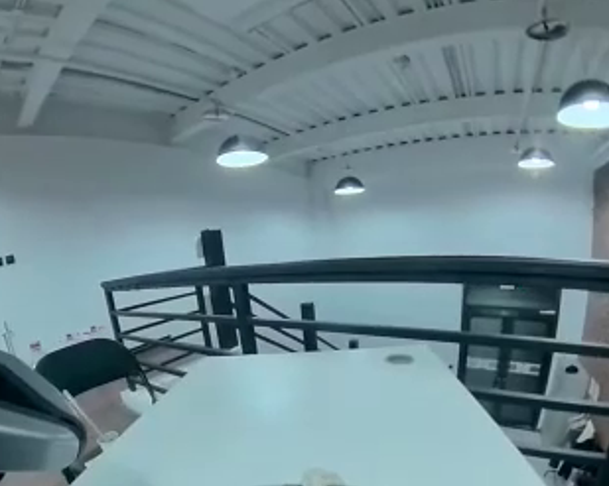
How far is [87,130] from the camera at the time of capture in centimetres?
308.1

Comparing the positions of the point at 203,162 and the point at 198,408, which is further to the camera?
the point at 203,162

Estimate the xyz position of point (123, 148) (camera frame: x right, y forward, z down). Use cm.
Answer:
(-211.9, 341.1, -122.9)

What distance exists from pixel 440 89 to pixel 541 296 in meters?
3.73

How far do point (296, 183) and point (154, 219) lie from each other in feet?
9.91

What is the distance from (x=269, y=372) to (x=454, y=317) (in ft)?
16.54

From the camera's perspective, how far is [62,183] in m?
2.82

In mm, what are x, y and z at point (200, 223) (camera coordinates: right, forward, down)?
(-1452, 4209, -315)

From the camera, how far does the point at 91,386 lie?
0.89 metres

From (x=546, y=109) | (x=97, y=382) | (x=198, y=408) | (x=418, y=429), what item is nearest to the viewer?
(x=418, y=429)

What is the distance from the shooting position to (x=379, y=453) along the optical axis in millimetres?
304

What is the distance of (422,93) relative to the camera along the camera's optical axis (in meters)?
3.75

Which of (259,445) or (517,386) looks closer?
(259,445)

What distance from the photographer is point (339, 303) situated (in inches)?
207.65

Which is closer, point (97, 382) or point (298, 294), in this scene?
point (97, 382)

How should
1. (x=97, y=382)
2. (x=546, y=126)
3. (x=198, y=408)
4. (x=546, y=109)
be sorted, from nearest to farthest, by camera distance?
(x=198, y=408) → (x=97, y=382) → (x=546, y=109) → (x=546, y=126)

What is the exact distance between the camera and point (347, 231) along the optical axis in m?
5.90

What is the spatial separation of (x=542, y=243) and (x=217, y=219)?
5192mm

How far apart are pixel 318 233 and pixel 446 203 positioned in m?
2.50

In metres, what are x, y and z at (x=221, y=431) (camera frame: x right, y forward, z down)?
(-0.133, 0.387, 0.282)

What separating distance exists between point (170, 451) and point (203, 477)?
0.300 feet

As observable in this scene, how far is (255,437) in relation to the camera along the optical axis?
36.6cm

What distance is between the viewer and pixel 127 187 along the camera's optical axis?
3.42 metres
